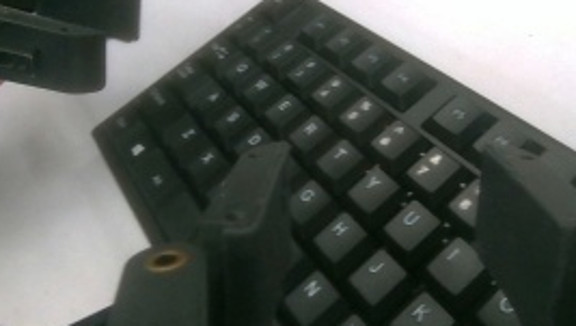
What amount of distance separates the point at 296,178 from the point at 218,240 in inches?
4.10

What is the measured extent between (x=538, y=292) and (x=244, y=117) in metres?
0.146

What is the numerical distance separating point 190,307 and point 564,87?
17.7 cm

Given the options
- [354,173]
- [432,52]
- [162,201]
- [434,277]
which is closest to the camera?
[434,277]

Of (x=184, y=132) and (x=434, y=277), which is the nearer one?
(x=434, y=277)

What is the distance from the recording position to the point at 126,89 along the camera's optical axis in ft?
0.913

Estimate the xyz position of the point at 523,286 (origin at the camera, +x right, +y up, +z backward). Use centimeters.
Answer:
(4.0, -2.1, -7.7)

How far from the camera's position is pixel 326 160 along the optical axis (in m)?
0.171

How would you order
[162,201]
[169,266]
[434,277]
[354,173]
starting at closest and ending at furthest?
[169,266]
[434,277]
[354,173]
[162,201]

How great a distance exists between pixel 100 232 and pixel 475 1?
20.9cm

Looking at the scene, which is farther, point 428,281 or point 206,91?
point 206,91

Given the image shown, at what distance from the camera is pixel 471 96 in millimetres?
165

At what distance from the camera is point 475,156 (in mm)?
150

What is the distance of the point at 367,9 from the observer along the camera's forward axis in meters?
0.247

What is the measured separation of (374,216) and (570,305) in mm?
86

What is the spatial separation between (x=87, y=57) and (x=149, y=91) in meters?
0.072

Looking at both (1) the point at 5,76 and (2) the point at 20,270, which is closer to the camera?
(1) the point at 5,76

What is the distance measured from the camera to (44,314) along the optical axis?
0.206m

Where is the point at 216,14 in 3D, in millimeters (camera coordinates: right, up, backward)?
(-43, 92, -293)

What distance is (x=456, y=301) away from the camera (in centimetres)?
12.8

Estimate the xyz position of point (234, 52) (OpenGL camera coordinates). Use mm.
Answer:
(-25, 53, -229)

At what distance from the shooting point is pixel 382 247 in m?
0.147

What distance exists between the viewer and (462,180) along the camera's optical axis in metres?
0.149
